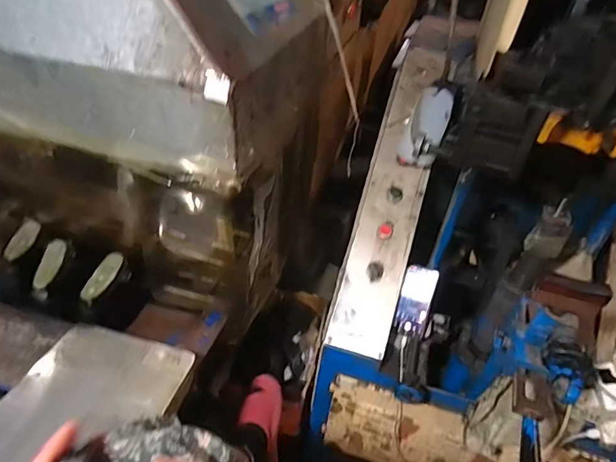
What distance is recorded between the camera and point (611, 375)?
78.3 cm

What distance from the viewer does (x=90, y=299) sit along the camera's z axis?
2.482ft

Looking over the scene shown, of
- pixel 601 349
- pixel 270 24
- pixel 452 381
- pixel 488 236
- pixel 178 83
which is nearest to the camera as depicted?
pixel 178 83

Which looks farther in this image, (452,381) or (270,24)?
(452,381)

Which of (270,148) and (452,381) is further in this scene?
(452,381)

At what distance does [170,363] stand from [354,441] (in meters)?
0.582

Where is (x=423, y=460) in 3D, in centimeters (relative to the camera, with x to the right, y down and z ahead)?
(27.6, 54.6, 103.3)

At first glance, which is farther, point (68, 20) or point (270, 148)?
point (270, 148)

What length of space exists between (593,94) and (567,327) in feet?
1.161

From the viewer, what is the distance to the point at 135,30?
1.857 ft

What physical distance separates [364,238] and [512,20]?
491 mm

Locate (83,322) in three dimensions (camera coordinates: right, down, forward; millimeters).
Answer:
(-386, 158, 762)

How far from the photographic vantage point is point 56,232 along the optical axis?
0.904 meters

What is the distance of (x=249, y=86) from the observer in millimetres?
610

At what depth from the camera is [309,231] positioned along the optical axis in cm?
161.7

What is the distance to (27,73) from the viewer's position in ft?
2.024

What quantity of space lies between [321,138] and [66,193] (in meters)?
0.632

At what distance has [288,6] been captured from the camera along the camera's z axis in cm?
75.6

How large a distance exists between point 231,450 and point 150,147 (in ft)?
1.410

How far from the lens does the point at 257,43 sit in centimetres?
64.7

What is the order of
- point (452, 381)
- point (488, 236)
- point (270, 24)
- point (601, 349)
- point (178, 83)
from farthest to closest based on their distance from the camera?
point (488, 236), point (452, 381), point (601, 349), point (270, 24), point (178, 83)

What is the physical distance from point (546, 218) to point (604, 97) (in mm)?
196

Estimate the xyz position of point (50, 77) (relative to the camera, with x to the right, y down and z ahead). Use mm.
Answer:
(-361, -215, 620)
